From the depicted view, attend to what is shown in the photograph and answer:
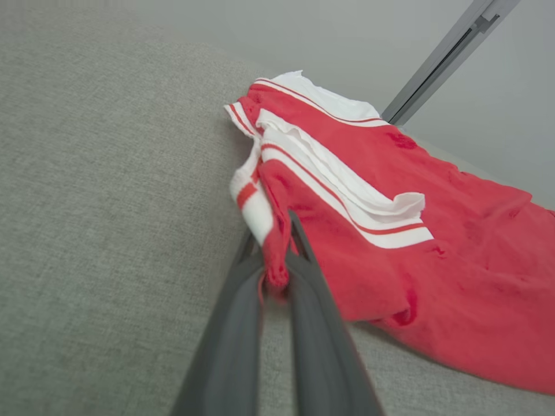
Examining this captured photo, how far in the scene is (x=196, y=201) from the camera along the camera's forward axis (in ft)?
0.554

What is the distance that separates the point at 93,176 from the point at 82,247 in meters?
0.043

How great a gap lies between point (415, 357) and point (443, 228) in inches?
4.61

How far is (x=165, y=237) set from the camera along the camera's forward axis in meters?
0.149

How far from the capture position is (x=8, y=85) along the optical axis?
0.560ft

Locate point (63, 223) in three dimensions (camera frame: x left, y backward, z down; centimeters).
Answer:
(10.3, -13.5, 0.8)

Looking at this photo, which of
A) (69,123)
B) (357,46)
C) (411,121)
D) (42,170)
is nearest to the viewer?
(42,170)

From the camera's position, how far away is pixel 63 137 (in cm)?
16.2

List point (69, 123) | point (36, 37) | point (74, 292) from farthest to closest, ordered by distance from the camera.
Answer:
point (36, 37)
point (69, 123)
point (74, 292)

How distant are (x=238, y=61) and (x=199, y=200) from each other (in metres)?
0.208

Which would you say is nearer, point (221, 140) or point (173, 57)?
point (221, 140)

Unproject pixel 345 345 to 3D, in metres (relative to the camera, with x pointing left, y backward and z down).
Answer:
(-0.015, -0.061, 0.029)

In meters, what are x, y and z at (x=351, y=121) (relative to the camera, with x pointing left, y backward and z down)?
(-0.080, -0.300, -0.094)

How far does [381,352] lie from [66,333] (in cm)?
15.2

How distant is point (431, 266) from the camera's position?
197 millimetres

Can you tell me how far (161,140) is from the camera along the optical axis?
0.187 meters

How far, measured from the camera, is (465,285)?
0.649 feet

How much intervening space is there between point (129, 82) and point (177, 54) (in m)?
0.078

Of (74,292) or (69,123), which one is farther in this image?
(69,123)

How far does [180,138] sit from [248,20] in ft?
1.582

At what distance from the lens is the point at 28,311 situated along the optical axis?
0.368 ft

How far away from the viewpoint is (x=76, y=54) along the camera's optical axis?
21.0 cm

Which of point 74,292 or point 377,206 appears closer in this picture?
point 74,292
